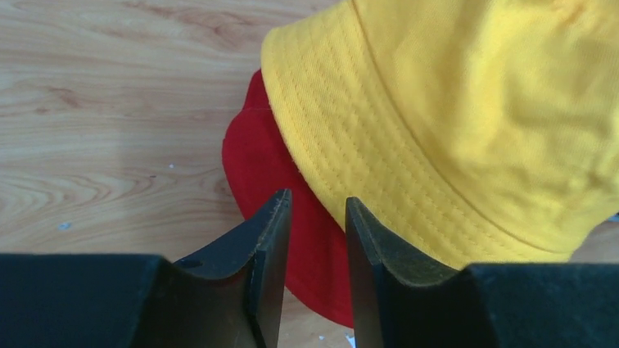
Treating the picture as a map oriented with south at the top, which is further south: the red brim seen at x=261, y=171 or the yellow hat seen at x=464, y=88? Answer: The yellow hat
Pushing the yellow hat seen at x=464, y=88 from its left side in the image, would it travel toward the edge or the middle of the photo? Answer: The edge
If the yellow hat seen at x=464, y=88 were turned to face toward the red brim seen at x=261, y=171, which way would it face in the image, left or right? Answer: Left
